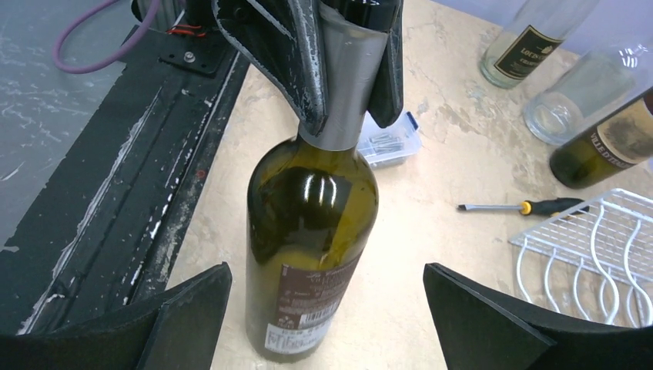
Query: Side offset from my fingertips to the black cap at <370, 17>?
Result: Seen from the wrist camera, the black cap at <370, 17> is offset from the fingertips by 0.6 inches to the right.
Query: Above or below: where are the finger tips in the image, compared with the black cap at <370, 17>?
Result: In the image, the finger tips are below the black cap at <370, 17>.
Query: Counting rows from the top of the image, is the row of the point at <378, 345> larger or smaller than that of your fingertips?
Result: The row number is larger for the point at <378, 345>.
